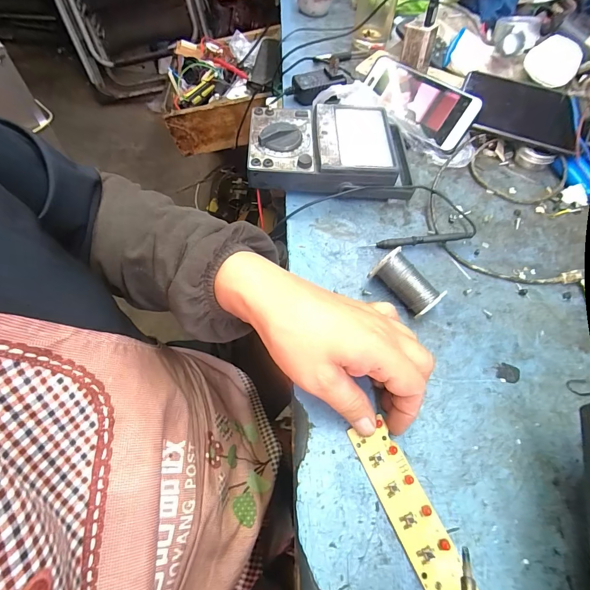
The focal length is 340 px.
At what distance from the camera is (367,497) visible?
252 mm

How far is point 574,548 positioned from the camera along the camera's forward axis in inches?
9.47

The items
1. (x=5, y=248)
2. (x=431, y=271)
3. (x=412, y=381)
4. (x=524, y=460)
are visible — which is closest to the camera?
(x=5, y=248)

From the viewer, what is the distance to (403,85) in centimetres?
44.8

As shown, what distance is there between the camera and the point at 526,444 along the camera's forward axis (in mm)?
275

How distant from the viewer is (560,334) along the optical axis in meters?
0.326

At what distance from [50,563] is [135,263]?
202 mm

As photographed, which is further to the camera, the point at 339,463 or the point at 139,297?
the point at 139,297

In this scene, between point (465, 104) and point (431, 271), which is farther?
point (465, 104)

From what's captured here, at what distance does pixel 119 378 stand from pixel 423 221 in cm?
34.0

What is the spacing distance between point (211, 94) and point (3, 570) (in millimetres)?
827

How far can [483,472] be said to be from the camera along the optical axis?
10.41 inches

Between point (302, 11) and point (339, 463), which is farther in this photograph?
point (302, 11)

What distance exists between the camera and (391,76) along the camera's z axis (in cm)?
45.9

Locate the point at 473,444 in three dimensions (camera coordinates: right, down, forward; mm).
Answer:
(142, 119, 274)

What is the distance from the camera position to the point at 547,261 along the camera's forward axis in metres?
0.368

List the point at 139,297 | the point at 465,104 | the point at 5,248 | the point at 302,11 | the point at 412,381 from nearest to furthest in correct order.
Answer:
1. the point at 5,248
2. the point at 412,381
3. the point at 139,297
4. the point at 465,104
5. the point at 302,11

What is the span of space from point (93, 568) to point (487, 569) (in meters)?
0.245

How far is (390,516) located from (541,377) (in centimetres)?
18.3

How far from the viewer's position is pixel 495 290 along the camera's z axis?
34.7cm

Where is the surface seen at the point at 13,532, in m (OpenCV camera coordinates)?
(-0.103, 0.087, 0.130)

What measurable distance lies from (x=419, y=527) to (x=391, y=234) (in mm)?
267

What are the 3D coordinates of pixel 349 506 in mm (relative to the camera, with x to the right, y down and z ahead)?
(39, 151, 248)
